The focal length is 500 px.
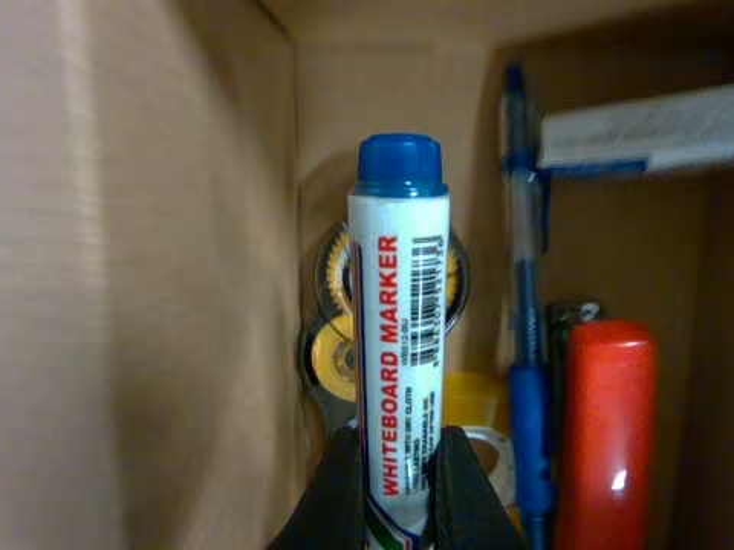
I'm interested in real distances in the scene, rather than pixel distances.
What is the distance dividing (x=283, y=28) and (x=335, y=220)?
57mm

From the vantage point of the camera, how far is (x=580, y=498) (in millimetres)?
130

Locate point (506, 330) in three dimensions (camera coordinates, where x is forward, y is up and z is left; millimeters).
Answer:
(160, -18, -46)

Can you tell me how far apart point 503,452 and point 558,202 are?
0.080 meters

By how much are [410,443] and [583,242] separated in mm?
105

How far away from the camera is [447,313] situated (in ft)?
0.521

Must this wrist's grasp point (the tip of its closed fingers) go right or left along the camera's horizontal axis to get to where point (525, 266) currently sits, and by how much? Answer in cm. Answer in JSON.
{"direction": "right", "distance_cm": 4.0}

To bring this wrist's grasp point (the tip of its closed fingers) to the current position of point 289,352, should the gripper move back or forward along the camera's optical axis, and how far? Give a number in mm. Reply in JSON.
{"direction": "forward", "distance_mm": 62}

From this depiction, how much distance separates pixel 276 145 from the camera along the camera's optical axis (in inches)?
5.48

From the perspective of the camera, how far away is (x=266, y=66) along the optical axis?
0.432 feet

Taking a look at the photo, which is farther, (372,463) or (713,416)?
(713,416)

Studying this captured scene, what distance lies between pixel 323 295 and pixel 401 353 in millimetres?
87

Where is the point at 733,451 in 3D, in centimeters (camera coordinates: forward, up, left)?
(13.5, -5.1, -10.6)

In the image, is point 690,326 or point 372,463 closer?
point 372,463

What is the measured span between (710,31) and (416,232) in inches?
4.54

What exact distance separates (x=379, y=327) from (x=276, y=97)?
92 millimetres

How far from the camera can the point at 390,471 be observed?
0.254 ft

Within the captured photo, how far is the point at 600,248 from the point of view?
0.499 feet

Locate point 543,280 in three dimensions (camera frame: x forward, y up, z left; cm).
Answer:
(15.6, -0.2, -5.7)

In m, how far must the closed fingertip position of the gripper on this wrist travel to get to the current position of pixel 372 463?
0.018

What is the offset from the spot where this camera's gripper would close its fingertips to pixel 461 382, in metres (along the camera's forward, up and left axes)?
(0.068, -0.002, -0.025)

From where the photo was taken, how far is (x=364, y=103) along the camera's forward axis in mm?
153

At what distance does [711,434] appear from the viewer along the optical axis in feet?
0.478

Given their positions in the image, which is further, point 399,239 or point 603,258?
point 603,258

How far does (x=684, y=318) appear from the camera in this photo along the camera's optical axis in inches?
6.02
